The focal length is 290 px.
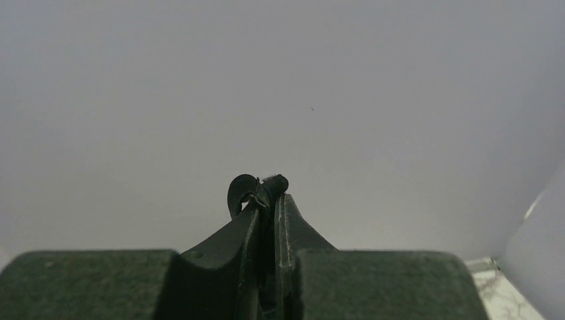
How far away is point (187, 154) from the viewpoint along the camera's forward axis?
490 mm

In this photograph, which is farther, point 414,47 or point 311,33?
point 414,47

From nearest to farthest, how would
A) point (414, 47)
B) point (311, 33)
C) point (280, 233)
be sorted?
point (280, 233)
point (311, 33)
point (414, 47)

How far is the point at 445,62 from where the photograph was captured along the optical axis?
0.48 metres

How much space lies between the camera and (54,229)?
532 millimetres

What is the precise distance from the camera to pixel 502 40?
474mm

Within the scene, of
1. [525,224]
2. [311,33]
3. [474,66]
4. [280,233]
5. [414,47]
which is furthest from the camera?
[525,224]

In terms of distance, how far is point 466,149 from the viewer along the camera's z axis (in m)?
0.60

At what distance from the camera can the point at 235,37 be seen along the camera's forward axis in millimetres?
397

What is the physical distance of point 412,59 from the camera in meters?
0.46

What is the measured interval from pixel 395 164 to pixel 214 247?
56.1 cm

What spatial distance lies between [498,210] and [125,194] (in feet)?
2.84

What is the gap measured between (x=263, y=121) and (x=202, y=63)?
129mm

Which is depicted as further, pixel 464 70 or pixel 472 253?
pixel 472 253

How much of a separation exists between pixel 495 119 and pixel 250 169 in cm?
49.0

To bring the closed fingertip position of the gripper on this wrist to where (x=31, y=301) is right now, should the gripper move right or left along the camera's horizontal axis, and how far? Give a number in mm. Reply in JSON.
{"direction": "left", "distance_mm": 20}

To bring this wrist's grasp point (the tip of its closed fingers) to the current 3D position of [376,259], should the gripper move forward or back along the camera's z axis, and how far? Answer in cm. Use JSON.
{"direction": "back", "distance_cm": 11.5}

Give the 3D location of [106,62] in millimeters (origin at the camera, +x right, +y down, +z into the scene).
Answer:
(-242, -137, 387)

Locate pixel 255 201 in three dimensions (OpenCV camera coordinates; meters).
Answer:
(-0.013, 0.017, 0.127)

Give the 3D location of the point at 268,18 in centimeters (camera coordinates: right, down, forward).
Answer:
(-2.2, -19.8, 39.2)

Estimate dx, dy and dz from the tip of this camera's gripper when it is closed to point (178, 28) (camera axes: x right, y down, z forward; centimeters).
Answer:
(-13.3, -19.7, 23.0)

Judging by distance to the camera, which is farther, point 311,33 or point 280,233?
point 311,33

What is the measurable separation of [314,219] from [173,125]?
1.150 ft

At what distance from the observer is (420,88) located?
49.5 cm

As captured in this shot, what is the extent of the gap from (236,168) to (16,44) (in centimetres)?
33.7

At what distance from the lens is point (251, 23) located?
0.39 m

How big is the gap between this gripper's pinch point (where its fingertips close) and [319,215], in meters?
0.50
